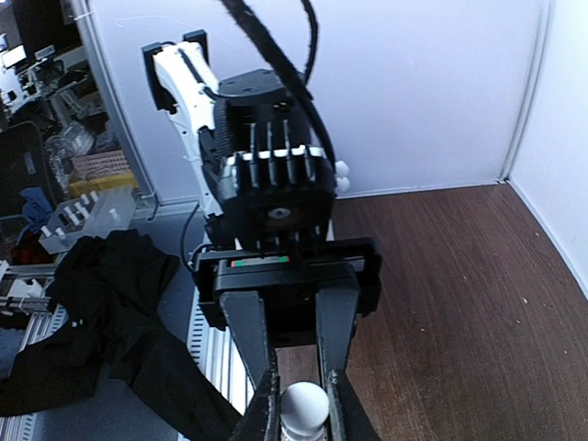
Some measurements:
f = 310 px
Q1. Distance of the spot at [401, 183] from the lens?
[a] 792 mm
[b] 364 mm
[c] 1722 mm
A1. [a]

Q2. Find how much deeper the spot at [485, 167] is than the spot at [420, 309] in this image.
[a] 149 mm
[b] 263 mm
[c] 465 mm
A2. [b]

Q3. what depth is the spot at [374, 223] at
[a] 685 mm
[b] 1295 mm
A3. [a]

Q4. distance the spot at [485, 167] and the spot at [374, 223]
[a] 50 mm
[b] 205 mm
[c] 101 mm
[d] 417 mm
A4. [d]

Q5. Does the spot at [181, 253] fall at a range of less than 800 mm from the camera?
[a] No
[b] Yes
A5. [b]

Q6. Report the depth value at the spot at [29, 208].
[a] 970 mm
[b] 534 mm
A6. [a]

